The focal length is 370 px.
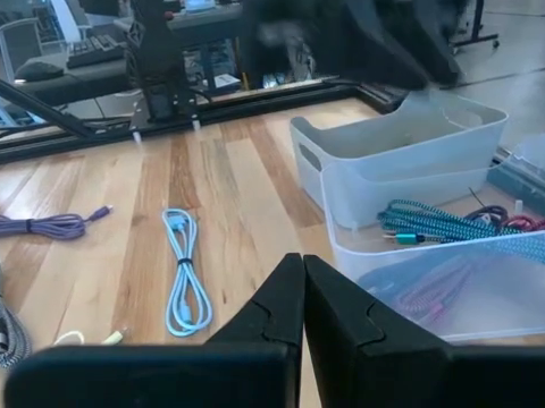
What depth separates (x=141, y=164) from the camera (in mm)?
563

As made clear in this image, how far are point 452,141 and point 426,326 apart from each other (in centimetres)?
18.5

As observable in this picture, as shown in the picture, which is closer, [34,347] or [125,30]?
[34,347]

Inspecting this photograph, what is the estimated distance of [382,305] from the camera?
0.073 metres

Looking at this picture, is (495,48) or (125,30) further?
(495,48)

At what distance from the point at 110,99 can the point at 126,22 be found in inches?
16.88

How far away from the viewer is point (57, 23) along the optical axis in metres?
3.198

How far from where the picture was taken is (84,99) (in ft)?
3.069

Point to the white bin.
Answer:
(397, 141)

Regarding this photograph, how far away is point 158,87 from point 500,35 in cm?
499.8

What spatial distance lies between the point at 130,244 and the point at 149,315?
0.370 feet

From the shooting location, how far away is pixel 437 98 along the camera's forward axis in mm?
448

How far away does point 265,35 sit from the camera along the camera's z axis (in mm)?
237

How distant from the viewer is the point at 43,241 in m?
0.415

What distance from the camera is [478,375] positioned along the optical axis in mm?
36

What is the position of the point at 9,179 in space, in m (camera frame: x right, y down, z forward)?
(-0.414, -0.038, 0.574)

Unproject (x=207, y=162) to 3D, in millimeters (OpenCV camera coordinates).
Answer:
(-96, -61, 543)

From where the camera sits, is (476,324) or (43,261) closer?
(476,324)
